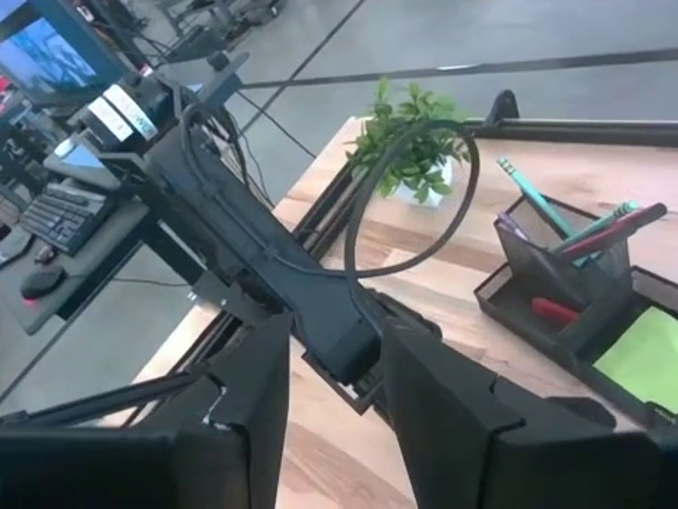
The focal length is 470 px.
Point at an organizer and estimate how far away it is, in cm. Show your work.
Location: (621, 288)
Edge pixels: (577, 376), (640, 269)
Size in the image = √((640 - 577)² + (376 - 269)²) = 124 px
Actual size ≈ 11.4 cm
Distance from the camera = focal length × actual size / size in the image = 470 × 11.4 / 124 = 43.2 cm
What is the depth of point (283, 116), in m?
3.058
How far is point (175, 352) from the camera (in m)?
0.750
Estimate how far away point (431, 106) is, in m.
0.600
